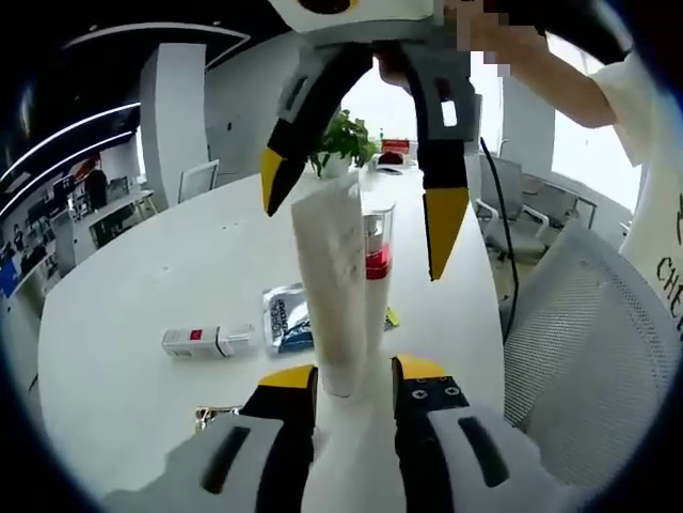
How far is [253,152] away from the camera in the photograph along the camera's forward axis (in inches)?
103.91

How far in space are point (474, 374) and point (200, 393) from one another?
0.292 m

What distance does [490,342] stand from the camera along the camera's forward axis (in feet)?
0.722

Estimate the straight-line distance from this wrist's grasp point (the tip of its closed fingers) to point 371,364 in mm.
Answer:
113

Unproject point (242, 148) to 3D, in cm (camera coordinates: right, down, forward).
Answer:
(-144.7, -149.7, 264.4)

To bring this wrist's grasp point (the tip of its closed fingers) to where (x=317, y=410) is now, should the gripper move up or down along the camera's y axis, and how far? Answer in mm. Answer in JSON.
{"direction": "down", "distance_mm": 91}

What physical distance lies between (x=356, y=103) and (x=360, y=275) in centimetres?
254.3

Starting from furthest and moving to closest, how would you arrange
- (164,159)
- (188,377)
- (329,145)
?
(164,159) > (329,145) > (188,377)

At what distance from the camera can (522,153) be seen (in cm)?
155.3

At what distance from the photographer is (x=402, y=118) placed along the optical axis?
6.513ft

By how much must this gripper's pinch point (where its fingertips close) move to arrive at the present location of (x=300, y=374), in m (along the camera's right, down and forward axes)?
(-0.018, 0.003, -0.034)

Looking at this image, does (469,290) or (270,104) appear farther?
(270,104)

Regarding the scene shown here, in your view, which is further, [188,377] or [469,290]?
[469,290]

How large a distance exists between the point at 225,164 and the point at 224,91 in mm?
1161

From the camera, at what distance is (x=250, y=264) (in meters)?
0.381

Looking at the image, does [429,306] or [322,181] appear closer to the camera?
[429,306]

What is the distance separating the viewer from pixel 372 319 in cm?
16.6

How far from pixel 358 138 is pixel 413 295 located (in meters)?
0.803

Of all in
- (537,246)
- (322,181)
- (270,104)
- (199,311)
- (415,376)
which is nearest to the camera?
(415,376)

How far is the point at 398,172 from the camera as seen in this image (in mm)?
1150

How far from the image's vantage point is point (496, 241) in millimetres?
1261

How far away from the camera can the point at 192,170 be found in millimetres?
898

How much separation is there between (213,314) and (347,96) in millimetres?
2541

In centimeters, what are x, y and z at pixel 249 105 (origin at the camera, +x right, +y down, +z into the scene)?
(-129.8, -199.9, 230.4)

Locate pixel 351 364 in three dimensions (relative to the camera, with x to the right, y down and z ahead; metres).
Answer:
(0.003, 0.070, 0.133)

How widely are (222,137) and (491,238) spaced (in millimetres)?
3509

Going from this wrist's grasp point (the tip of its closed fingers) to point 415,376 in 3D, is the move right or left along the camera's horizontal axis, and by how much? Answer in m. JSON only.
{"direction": "right", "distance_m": 0.033}
